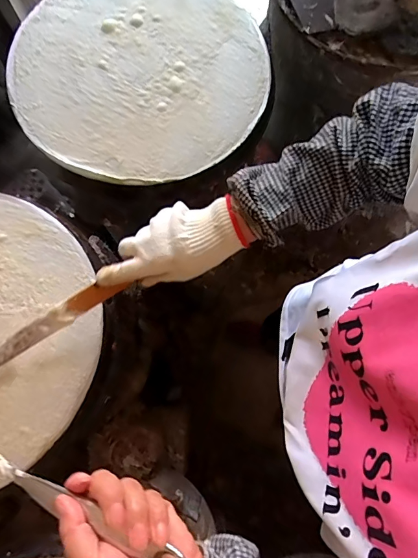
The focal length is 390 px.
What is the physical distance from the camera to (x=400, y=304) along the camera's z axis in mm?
281

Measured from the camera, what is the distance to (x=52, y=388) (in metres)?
0.488

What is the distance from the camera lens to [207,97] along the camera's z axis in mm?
586

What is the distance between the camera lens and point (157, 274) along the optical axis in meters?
0.441

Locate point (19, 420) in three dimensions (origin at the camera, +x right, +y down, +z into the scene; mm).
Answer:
(-225, 168, 480)

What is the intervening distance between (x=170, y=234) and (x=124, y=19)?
42.9 centimetres

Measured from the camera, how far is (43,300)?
51.9 centimetres

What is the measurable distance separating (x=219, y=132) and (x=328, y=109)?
32.2 cm

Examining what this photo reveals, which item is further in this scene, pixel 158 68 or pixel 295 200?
pixel 158 68

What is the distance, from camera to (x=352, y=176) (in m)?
0.374

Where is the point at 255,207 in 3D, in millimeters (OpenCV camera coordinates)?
(47, -73, 396)

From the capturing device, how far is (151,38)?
0.619 meters

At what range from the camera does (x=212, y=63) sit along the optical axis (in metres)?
0.608

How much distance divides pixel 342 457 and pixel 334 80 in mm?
638

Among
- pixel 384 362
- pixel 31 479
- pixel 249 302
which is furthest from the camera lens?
pixel 249 302

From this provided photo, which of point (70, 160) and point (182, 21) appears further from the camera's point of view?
point (182, 21)

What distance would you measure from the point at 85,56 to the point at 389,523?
0.691 m

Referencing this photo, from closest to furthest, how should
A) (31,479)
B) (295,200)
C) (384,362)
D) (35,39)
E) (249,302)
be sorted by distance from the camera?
(384,362) → (31,479) → (295,200) → (35,39) → (249,302)

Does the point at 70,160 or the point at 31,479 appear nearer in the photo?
the point at 31,479

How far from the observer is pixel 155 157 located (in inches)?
22.13

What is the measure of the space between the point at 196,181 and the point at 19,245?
0.850 ft

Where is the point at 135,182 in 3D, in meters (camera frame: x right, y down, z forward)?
(-0.104, -0.137, 0.558)

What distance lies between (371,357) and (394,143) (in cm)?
18.8
